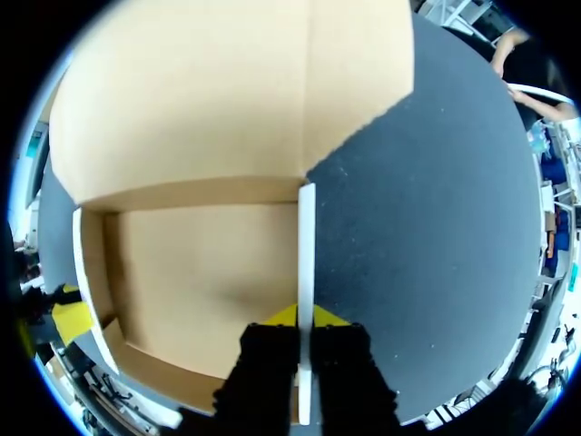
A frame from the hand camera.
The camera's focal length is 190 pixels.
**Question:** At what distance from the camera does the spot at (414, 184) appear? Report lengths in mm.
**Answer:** 116

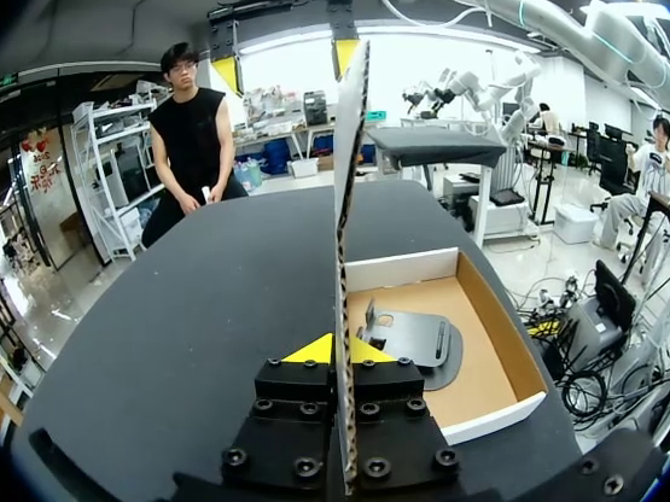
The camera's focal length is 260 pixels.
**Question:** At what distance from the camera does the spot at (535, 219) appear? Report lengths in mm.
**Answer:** 1685

